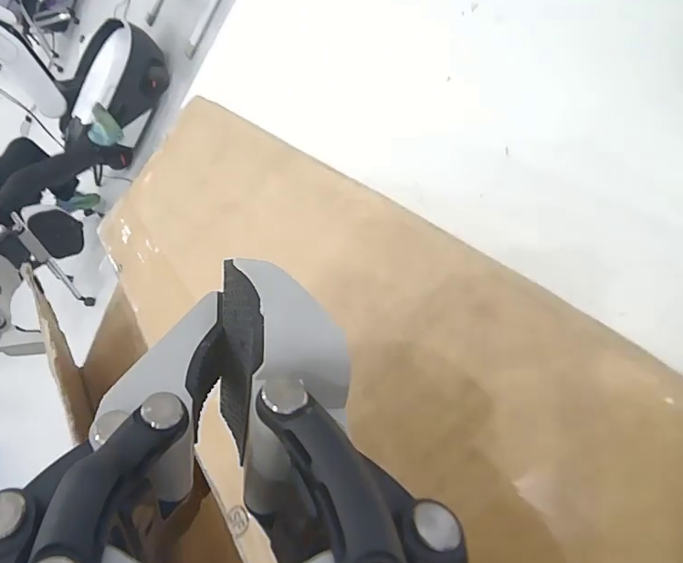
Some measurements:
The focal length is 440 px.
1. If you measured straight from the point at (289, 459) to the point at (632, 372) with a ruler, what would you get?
78 mm
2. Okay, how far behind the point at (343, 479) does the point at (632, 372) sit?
35 mm
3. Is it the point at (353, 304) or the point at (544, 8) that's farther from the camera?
the point at (544, 8)
